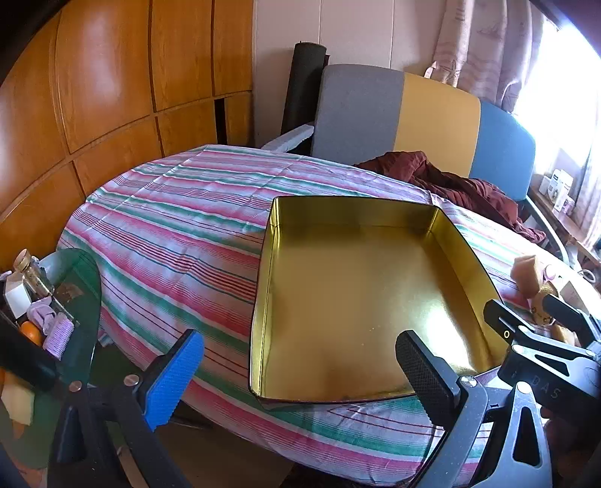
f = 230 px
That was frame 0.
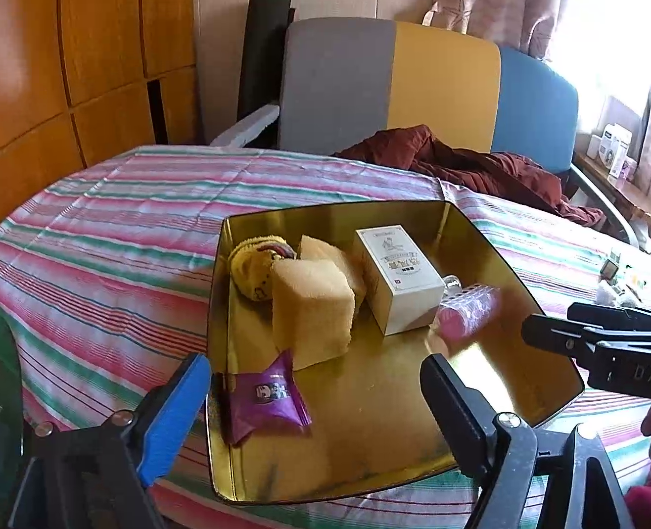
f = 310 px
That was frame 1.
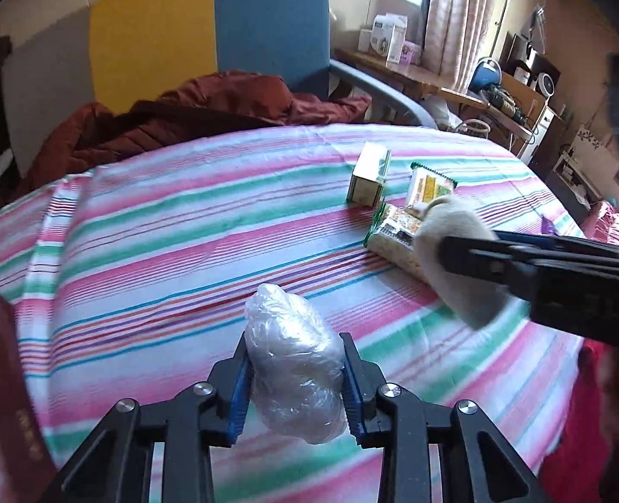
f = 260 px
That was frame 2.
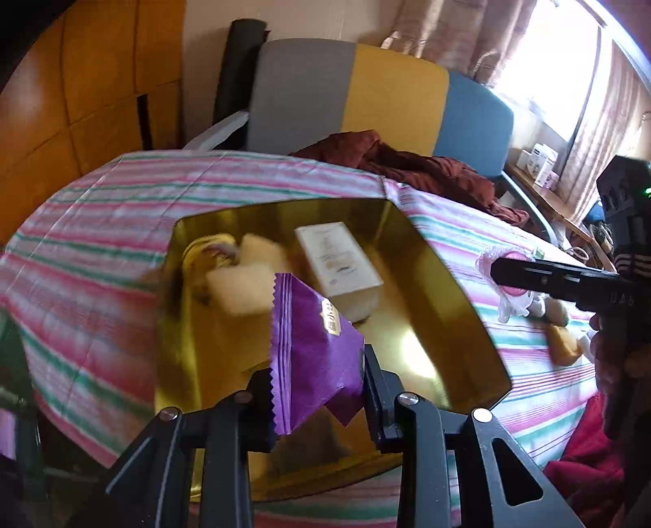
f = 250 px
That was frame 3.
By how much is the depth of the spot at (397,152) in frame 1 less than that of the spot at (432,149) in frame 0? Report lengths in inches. 7.2
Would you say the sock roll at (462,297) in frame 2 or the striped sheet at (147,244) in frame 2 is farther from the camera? striped sheet
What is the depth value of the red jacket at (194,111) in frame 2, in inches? 13.1
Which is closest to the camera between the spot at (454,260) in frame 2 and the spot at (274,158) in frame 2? spot at (454,260) in frame 2
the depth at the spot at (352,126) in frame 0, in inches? 35.0
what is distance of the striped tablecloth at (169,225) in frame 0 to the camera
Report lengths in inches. 14.3
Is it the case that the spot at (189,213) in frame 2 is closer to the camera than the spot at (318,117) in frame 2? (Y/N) Y.
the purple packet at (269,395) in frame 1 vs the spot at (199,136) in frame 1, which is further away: spot at (199,136) in frame 1
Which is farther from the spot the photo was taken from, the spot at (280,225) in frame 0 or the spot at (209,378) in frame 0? spot at (280,225) in frame 0
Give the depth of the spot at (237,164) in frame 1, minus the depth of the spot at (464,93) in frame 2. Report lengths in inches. -10.4
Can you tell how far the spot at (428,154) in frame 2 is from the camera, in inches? 13.7
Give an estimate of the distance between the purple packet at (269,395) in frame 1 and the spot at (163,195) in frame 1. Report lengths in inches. 16.3
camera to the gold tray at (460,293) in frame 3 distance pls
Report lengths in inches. 8.9
